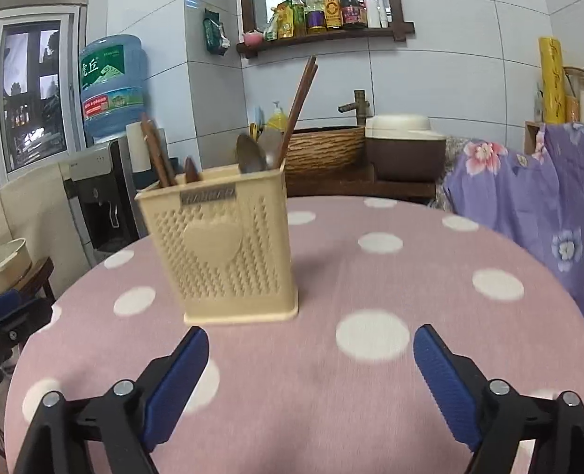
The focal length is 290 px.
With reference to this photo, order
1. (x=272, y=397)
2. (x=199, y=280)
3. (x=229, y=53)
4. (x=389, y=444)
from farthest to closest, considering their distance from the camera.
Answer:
(x=229, y=53) → (x=199, y=280) → (x=272, y=397) → (x=389, y=444)

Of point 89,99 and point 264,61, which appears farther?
point 264,61

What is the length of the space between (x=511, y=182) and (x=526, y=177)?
7.1 centimetres

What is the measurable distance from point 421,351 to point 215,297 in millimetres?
233

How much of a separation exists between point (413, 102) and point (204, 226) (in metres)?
1.113

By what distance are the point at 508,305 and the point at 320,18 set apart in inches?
46.62

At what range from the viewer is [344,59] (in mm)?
1041

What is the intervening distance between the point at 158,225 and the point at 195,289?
77 mm

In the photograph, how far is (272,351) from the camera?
0.836 feet

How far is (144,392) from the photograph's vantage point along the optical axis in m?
0.067

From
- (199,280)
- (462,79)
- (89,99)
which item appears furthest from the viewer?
(462,79)

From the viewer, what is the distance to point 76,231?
949 mm

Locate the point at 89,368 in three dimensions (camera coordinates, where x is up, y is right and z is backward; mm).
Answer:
(-142, -232, -239)

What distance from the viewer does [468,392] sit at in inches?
2.36

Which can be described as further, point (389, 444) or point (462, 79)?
point (462, 79)

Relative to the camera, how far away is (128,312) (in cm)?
33.5

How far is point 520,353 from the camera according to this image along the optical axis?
0.187 meters

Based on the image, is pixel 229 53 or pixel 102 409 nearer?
pixel 102 409

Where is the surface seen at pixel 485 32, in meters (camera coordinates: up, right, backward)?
(0.879, 0.781, -0.763)

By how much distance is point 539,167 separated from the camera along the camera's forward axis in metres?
0.599

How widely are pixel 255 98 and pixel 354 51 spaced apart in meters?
0.500

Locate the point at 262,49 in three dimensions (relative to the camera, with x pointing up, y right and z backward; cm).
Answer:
(84.2, -14.7, -109.3)

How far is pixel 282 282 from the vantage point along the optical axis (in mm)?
281
